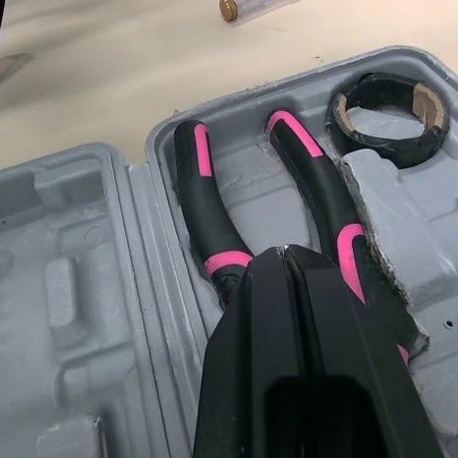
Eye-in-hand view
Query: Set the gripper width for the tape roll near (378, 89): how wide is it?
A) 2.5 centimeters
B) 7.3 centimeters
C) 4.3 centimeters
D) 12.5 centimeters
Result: C)
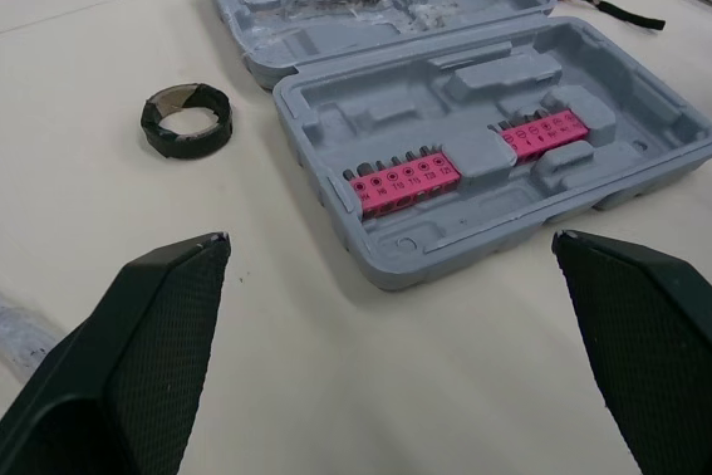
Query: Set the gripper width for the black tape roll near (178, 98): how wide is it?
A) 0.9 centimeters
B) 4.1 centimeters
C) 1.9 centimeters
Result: B)
